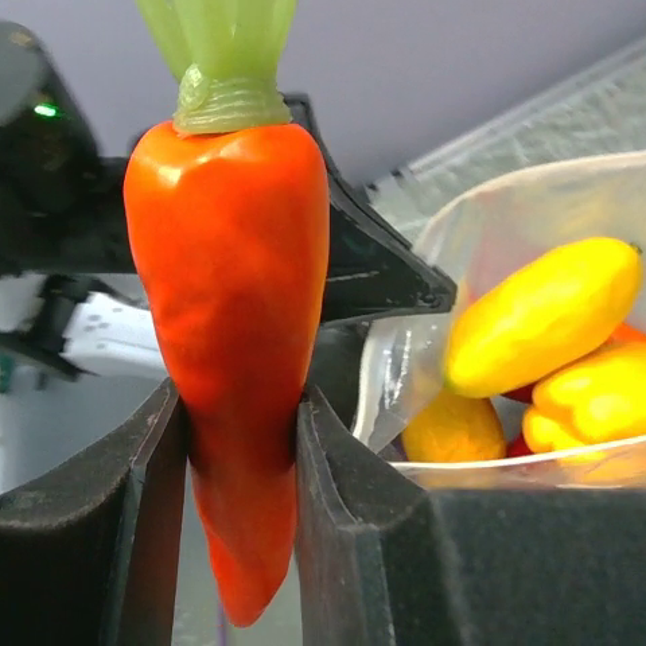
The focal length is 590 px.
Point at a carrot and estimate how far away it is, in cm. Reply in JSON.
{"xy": [230, 256], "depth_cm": 10.2}
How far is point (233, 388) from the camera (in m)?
0.119
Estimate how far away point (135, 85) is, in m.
0.541
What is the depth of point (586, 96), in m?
0.553
